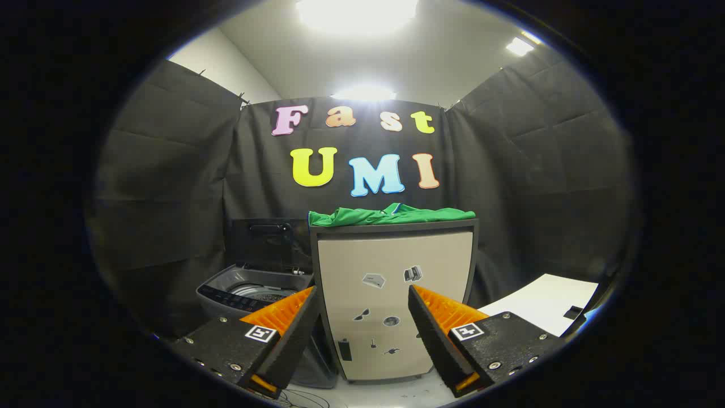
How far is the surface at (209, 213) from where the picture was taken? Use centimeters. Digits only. 80.7
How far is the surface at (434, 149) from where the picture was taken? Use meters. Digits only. 1.300
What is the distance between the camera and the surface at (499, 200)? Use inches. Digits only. 36.3
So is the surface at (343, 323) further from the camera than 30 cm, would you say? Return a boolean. True
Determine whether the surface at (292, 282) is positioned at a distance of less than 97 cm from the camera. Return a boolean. True
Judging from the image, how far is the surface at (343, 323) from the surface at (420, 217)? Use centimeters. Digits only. 38.1
